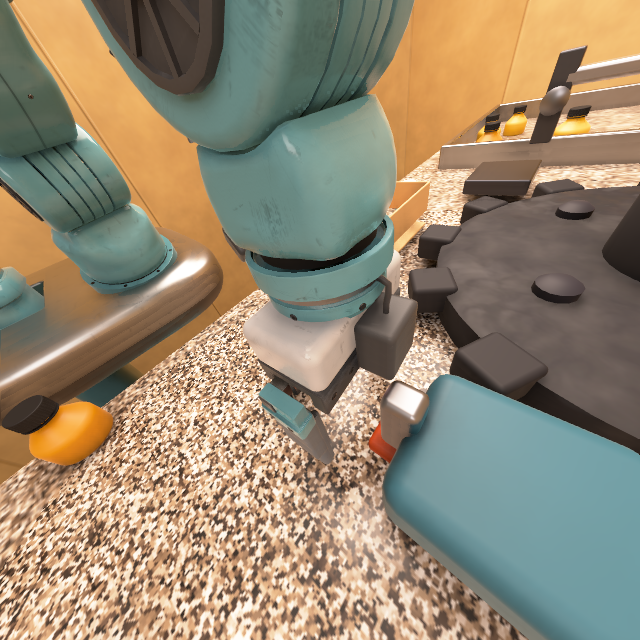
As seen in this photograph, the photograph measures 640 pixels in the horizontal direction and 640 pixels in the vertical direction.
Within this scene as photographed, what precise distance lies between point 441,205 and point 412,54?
124.7cm

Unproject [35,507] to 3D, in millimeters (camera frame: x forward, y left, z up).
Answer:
(224, 274, -180)

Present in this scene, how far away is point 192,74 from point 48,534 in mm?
357

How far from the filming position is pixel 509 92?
41.03 inches

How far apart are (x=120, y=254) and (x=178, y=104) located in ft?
1.357

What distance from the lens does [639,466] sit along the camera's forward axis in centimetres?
9.6

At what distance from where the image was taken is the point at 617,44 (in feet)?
2.713

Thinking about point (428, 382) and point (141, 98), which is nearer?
point (428, 382)

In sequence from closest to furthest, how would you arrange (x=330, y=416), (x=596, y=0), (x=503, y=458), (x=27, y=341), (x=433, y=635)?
(x=503, y=458) < (x=433, y=635) < (x=330, y=416) < (x=27, y=341) < (x=596, y=0)

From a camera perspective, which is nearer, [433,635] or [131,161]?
[433,635]

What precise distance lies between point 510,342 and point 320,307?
0.187 meters

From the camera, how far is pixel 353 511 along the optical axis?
17.6 cm

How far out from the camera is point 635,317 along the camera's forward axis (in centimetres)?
19.2

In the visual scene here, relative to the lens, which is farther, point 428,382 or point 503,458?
point 428,382

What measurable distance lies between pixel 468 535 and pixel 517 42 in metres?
1.665

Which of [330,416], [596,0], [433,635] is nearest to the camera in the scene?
[433,635]

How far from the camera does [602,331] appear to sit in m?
0.189

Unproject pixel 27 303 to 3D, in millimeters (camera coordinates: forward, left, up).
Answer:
(427, 536, 30)

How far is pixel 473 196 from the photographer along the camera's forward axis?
52.3 cm

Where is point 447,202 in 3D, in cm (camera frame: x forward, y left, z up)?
(52.7, -28.9, 26.6)

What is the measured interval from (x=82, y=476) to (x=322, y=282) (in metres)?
0.333

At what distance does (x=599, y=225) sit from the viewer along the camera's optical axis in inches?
11.31

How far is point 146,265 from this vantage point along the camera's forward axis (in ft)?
1.315
